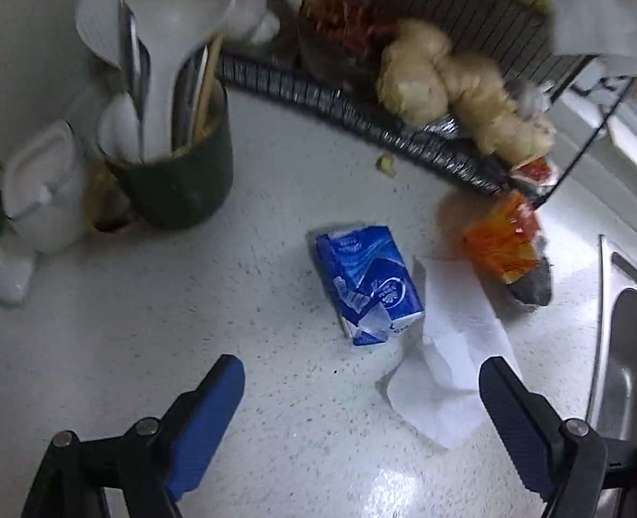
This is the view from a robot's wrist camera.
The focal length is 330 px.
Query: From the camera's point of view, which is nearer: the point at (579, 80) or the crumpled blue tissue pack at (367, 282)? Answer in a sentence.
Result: It's the crumpled blue tissue pack at (367, 282).
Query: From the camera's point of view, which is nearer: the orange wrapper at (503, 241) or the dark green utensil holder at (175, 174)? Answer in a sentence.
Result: It's the dark green utensil holder.
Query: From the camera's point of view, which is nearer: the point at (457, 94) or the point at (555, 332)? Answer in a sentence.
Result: It's the point at (457, 94).
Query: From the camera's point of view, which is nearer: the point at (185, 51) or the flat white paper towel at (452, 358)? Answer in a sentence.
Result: It's the point at (185, 51).
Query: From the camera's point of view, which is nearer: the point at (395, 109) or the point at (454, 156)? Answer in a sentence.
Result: It's the point at (395, 109).
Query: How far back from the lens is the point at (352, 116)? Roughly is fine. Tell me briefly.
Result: Roughly 23cm from the viewpoint.
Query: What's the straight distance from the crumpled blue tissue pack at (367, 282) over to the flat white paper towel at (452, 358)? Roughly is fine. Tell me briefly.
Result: Roughly 8cm.
